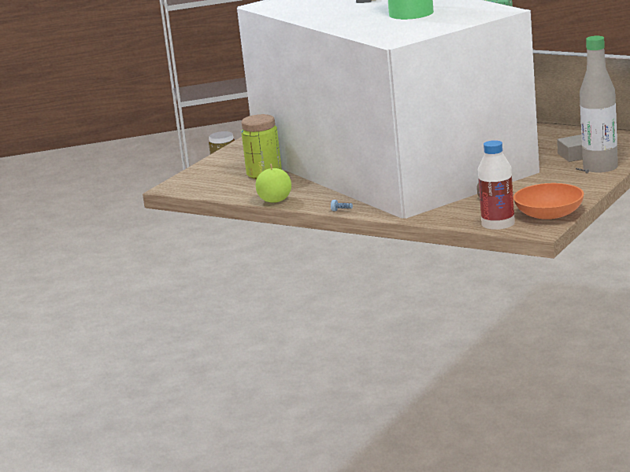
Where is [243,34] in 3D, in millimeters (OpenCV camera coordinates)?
(-130, -369, 3040)

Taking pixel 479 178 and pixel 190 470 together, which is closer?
pixel 479 178

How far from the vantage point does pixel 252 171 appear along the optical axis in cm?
301.4

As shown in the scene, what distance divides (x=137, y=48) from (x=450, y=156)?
9.060 feet

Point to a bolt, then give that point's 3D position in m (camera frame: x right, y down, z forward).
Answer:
(339, 205), at (0.042, -0.051, 2.821)

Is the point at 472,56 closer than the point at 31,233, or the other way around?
the point at 472,56

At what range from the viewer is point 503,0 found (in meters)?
3.221

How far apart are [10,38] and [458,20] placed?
9.179 feet

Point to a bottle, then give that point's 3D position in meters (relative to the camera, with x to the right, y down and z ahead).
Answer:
(495, 188), at (0.288, -0.076, 2.651)

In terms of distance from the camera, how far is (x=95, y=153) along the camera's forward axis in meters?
5.365

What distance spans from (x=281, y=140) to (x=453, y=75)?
16.52 inches

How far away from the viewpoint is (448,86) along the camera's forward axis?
8.998ft

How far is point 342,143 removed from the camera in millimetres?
2856

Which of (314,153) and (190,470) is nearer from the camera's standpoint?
(314,153)

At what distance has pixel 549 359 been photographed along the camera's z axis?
11.987 ft

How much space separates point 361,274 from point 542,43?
175.5 centimetres

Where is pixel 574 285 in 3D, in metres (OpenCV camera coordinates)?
(0.624, 0.120, 4.005)

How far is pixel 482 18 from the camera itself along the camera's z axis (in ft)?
9.133

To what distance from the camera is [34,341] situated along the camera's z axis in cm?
402.8
